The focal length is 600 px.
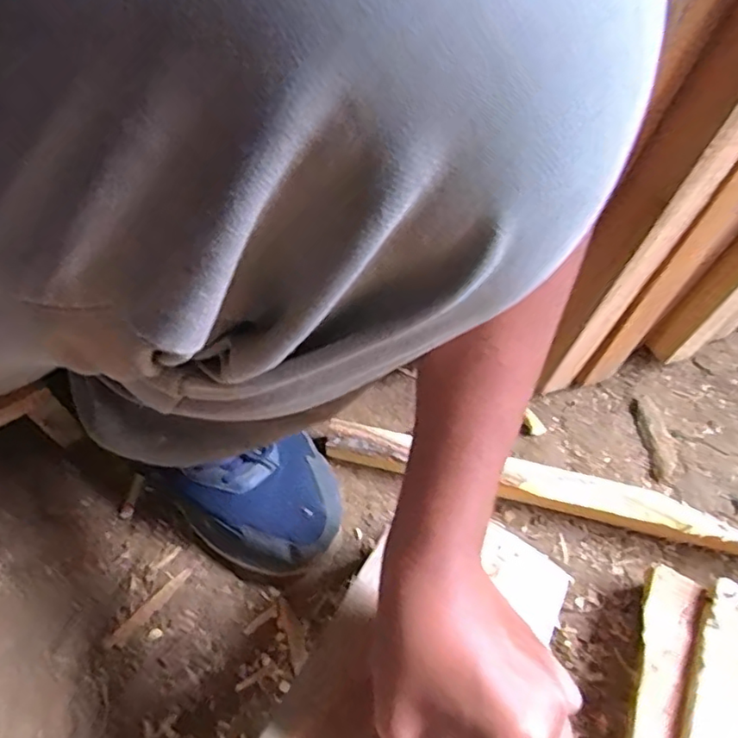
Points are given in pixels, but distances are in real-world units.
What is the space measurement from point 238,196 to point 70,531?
1.578 ft

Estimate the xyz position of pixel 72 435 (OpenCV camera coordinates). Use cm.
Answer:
(-25.0, 5.7, 50.8)

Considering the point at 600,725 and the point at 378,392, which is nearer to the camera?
the point at 600,725

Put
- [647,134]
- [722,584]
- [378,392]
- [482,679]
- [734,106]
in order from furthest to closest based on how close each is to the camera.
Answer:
1. [378,392]
2. [722,584]
3. [647,134]
4. [734,106]
5. [482,679]

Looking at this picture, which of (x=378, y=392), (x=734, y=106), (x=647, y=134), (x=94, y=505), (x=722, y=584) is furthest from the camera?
(x=378, y=392)

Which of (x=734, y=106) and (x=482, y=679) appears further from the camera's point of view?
(x=734, y=106)

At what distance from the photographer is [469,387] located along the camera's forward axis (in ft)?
0.83

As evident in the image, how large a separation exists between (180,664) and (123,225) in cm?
42.9

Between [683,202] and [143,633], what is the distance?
0.49 m

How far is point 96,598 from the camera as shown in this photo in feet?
1.53

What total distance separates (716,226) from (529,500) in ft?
0.82

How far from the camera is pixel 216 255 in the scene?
0.347ft

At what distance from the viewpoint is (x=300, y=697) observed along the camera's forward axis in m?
0.44

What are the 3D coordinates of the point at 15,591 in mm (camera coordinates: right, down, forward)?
(-276, 173, 468)

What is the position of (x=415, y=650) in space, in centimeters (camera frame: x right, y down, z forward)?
(2.1, 12.6, 26.9)

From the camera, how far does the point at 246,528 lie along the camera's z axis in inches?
17.94

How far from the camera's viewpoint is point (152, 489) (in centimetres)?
51.0

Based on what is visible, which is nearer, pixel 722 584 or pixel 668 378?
pixel 722 584

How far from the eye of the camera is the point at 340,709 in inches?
17.08

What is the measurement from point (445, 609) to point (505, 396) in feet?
0.33

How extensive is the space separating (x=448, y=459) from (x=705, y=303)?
37.3 centimetres

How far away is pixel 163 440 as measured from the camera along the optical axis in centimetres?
38.7

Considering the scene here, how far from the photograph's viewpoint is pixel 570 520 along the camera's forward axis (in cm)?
51.0
